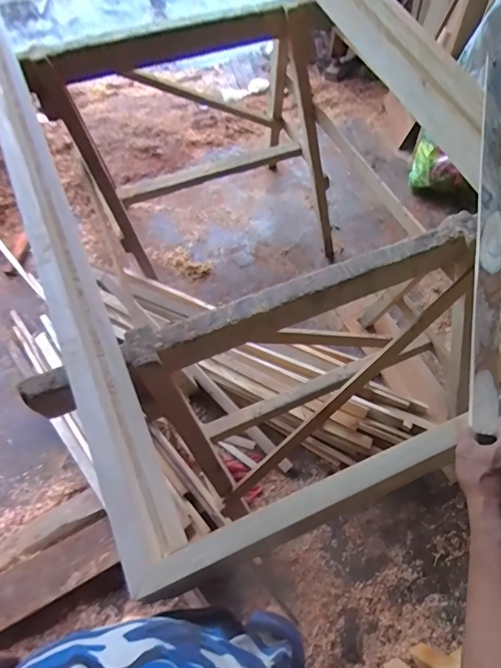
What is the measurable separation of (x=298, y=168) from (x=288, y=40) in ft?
2.516

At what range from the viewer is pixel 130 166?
2.379 m

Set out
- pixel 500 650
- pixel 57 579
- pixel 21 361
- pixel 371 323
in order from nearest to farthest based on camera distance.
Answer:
pixel 500 650 → pixel 57 579 → pixel 371 323 → pixel 21 361

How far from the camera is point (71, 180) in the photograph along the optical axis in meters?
2.364

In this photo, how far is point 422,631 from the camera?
104.6 cm

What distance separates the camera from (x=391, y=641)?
1.055m

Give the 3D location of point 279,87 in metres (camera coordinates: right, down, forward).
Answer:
(0.152, -0.914, 1.815)

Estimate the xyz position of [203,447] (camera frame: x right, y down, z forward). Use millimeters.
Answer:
(-95, 267, 950)

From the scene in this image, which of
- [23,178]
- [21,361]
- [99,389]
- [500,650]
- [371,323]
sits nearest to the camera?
[500,650]

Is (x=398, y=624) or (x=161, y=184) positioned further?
(x=161, y=184)

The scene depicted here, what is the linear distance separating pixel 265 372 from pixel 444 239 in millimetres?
789

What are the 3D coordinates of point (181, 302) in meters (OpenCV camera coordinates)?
(-0.225, -0.088, 1.684)

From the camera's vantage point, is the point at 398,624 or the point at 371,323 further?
the point at 371,323

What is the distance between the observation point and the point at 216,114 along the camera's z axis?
2501mm

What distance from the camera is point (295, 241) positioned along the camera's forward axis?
1.986m

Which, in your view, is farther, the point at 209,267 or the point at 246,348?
the point at 209,267

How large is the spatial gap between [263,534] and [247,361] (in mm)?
1010

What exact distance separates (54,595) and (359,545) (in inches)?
37.05

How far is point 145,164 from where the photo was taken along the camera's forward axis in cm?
238.2

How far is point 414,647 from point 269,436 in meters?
0.811

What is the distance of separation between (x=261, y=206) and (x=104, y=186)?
2.491ft

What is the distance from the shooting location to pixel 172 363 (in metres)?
0.871

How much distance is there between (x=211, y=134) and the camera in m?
2.434
